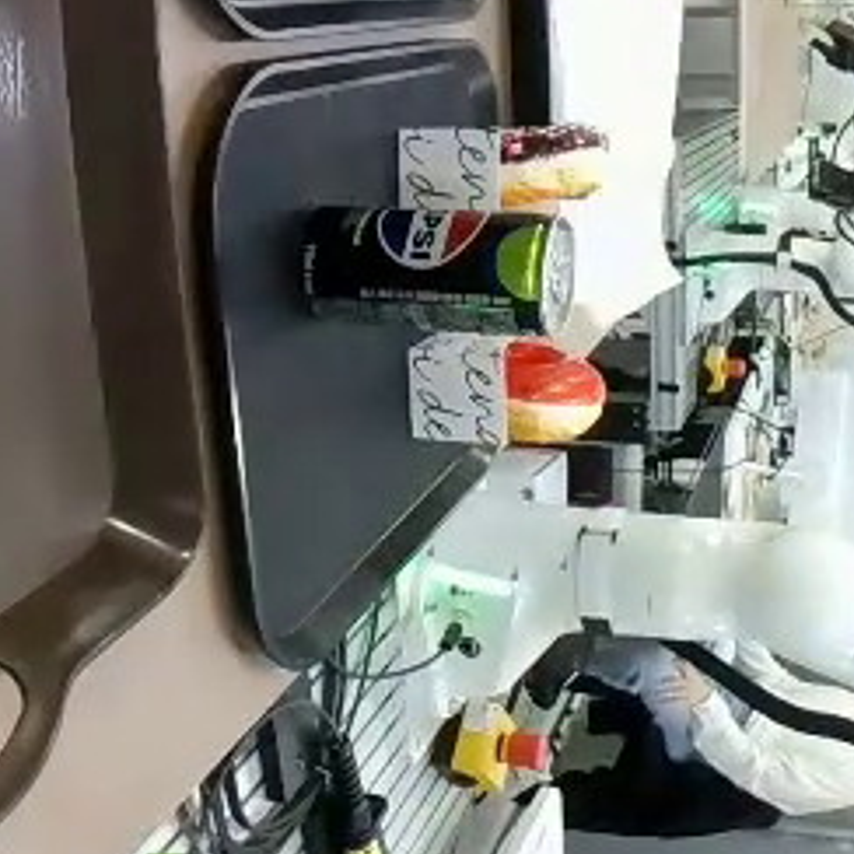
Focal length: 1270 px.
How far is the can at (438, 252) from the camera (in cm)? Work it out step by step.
Physical size ≈ 4.8 cm
Opposite edges: (434, 326), (441, 211)
Size in the image = √((441 − 434)² + (326 − 211)²) = 115 px
Depth = focal length × physical size / size in the image = 1270 × 4.8 / 115 = 53.0 cm
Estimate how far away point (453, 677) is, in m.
1.16
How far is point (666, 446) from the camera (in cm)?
289.4
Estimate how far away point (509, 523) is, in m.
1.12
